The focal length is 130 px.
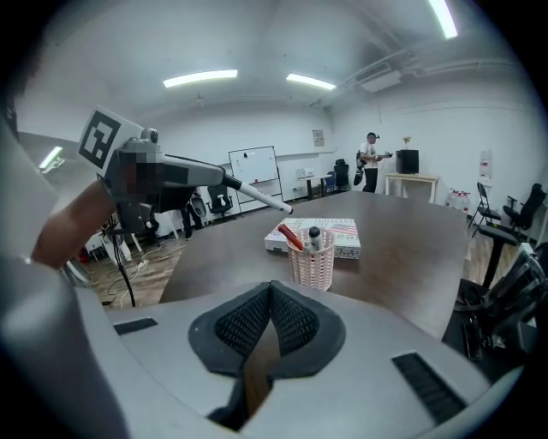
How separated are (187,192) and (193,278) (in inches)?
9.68

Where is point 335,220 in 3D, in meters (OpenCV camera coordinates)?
(0.210, 0.013, 0.410)

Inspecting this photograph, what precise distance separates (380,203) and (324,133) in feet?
14.735

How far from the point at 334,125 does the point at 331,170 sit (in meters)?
1.624

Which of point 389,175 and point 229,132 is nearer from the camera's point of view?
point 389,175

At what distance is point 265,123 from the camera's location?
10.381 ft

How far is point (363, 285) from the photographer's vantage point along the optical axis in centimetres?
20.0

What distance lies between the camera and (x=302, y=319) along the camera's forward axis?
6.7 cm

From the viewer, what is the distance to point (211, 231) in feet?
2.024

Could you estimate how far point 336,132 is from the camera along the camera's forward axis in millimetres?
3763

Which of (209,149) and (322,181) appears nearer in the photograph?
(209,149)

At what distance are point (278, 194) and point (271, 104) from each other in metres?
2.730

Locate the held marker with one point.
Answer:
[261,199]

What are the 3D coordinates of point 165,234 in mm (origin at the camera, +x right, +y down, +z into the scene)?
(-2852, 465, 2840)

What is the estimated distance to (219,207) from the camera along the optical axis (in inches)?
125.71

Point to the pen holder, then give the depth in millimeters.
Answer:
(310, 260), 185 millimeters

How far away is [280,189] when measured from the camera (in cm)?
374.9

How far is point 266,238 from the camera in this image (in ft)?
1.243

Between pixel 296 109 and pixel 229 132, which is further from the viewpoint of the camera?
pixel 296 109
